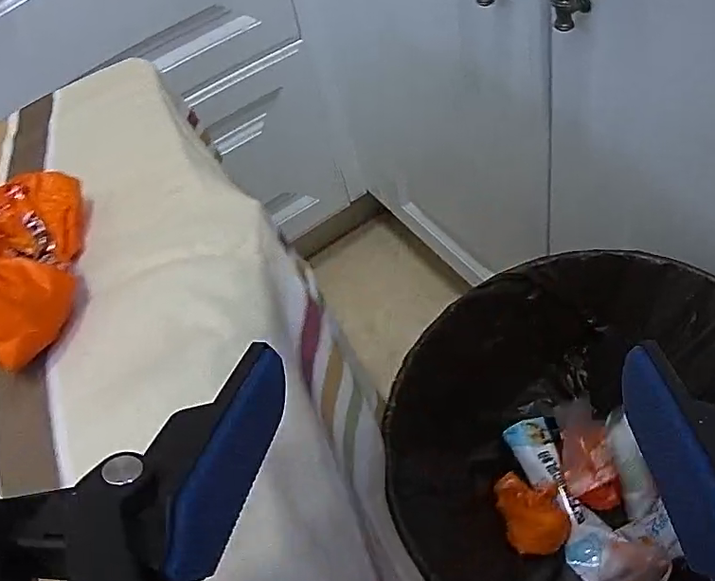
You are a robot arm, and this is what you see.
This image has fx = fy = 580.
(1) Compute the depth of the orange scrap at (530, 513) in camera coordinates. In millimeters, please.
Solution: 351
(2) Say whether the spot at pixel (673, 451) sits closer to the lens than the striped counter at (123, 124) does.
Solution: yes
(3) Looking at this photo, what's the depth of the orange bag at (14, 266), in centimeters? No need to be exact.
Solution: 18
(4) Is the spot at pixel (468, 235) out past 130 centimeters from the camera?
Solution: no
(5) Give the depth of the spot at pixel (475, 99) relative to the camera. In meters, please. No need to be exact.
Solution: 0.54
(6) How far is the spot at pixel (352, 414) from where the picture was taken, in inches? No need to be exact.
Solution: 10
